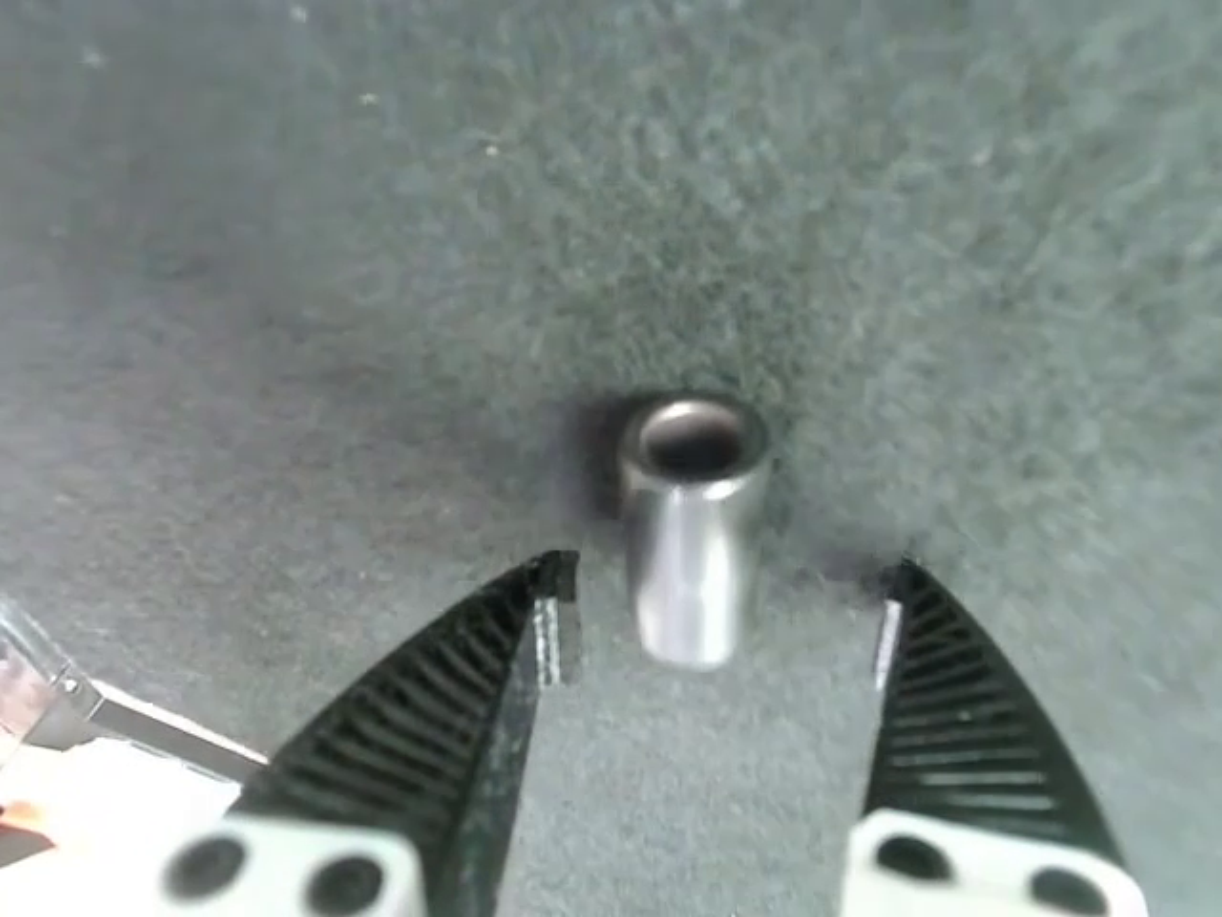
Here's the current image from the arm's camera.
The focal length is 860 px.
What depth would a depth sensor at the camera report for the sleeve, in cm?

11.4 cm or so.

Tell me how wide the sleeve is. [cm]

Somewhere near 1.8 cm.

